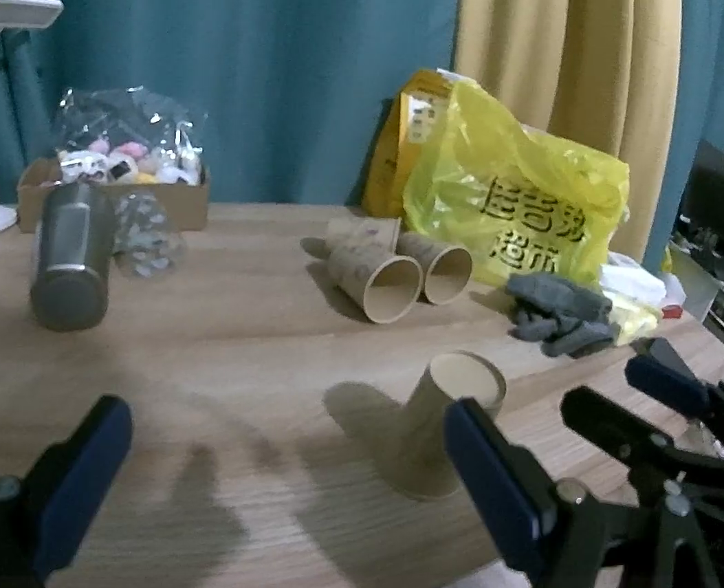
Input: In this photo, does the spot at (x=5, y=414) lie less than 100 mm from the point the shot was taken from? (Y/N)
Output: N
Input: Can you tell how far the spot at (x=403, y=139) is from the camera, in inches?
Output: 24.2 in
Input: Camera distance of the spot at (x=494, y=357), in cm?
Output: 42.2 cm
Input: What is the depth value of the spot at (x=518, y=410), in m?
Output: 0.358 m
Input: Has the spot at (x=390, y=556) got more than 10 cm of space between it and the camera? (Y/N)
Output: Y
